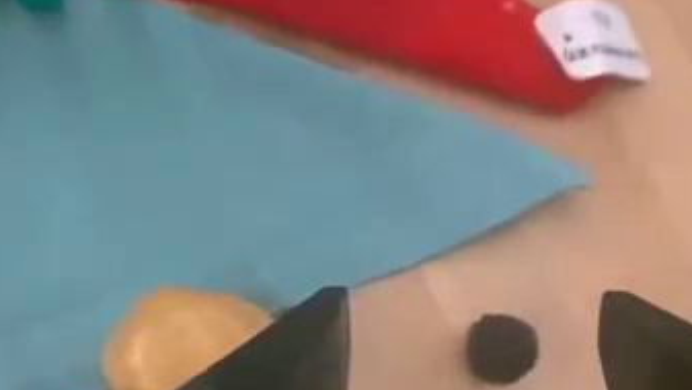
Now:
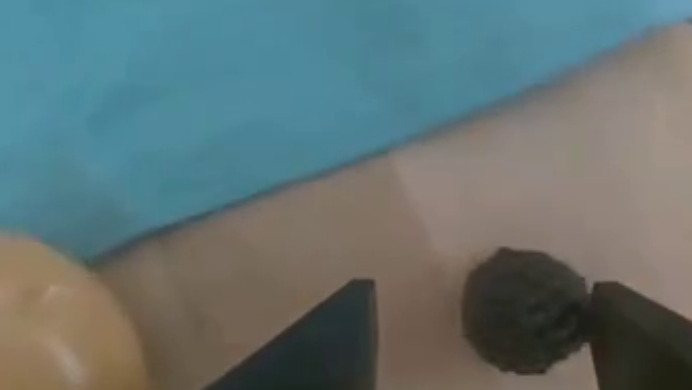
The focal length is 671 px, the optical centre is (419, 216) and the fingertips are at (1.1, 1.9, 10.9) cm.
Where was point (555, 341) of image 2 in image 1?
[520, 365]
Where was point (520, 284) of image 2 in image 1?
[498, 333]
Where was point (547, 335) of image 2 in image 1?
[514, 362]
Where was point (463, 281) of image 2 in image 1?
[464, 333]
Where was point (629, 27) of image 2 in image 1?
[546, 192]
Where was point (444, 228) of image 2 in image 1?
[451, 305]
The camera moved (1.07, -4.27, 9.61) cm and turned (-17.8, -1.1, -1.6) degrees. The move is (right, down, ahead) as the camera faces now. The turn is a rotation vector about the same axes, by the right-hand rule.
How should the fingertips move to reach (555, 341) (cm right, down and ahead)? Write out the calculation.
Same point in image 1: (520, 365)
Lens distortion: small
With the camera's turn undone = (520, 365) rotated by (17.8, 1.1, 1.6) degrees = (530, 157)
Disparity in y = 157 − 341 = -184 px
Pixels from centre = 157 − 216 = -59 px
Depth = (focal length × move down − pixels from centre × move ahead) / disparity = (671 × (-4.27) − (-59) × 9.61) / (-184) = (-2865.17 − (-566.99)) / (-184) = -2298.18 / (-184) = 12.5 cm
Right of the camera = (x − centre x) × depth / focal length = (555 − 419) × 12.5 / 671 = 2.5 cm
Down from the camera = (y − centre y) × depth / focal length = (341 − 216) × 12.5 / 671 = 2.3 cm
Offset = (right, down, depth) − fingertips = (2.5, 2.3, 12.5) − (1.1, 1.9, 10.9) = (1.4, 0.4, 1.6) cm
Between the fingers? maybe
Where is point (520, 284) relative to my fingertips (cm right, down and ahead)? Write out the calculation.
Same point in image 1: (498, 333)
Lens distortion: small
With the camera's turn undone = (498, 333) rotated by (17.8, 1.1, 1.6) degrees = (510, 125)
Disparity in y = 125 − 284 = -159 px
Pixels from centre = 125 − 216 = -91 px
Depth = (focal length × move down − pixels from centre × move ahead) / disparity = (671 × (-4.27) − (-91) × 9.61) / (-159) = (-2865.17 − (-874.51)) / (-159) = -1990.66 / (-159) = 12.5 cm
Right of the camera = (x − centre x) × depth / focal length = (520 − 419) × 12.5 / 671 = 1.9 cm
Down from the camera = (y − centre y) × depth / focal length = (284 − 216) × 12.5 / 671 = 1.3 cm
Offset = (right, down, depth) − fingertips = (1.9, 1.3, 12.5) − (1.1, 1.9, 10.9) = (0.8, -0.6, 1.6) cm
Between the fingers? no
